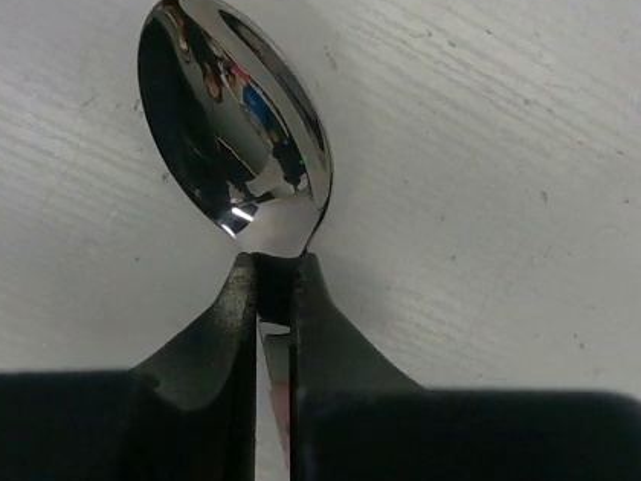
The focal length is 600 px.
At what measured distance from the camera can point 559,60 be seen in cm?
13.9

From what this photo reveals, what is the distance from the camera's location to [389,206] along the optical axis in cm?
14.9

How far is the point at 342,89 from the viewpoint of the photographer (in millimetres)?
140

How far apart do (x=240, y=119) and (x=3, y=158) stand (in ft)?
0.208

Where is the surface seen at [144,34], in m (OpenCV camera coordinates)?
(-0.038, -0.044, 0.123)

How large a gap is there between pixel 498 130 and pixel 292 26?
0.182 ft

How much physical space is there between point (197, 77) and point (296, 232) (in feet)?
0.134

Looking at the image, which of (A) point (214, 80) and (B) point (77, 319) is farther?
(B) point (77, 319)

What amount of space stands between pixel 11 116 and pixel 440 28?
10.5 cm

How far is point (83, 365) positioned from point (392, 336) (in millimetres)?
83

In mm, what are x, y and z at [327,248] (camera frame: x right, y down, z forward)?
(2, 2, 152)

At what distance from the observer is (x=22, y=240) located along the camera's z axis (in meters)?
0.149

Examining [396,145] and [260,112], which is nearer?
[260,112]

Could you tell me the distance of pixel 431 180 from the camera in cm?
14.7

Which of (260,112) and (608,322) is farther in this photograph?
(608,322)

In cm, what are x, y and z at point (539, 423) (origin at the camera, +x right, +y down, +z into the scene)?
(1.2, 1.0, 3.3)

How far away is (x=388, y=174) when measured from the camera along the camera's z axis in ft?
0.481

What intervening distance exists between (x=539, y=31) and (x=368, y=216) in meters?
0.060

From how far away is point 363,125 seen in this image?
0.143 m

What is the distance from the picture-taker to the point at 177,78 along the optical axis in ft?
0.407

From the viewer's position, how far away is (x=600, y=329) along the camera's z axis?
0.161 meters
